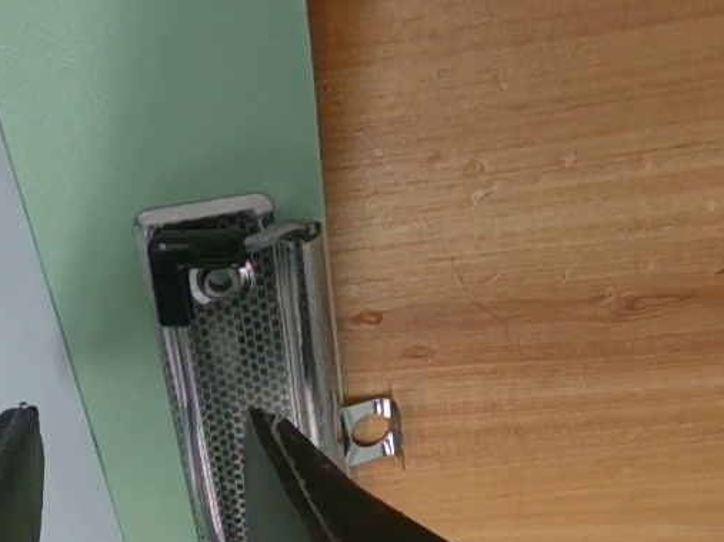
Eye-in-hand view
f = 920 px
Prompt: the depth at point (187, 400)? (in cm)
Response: ~15.6 centimeters.

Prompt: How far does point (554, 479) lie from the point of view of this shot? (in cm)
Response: ~18.3 centimeters.

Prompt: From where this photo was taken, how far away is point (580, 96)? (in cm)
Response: ~15.1 centimeters.

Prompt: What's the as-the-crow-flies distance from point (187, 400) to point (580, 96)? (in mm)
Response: ~78 millimeters.

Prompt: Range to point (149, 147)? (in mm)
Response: ~143 millimeters.

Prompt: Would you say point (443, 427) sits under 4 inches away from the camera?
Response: Nope.

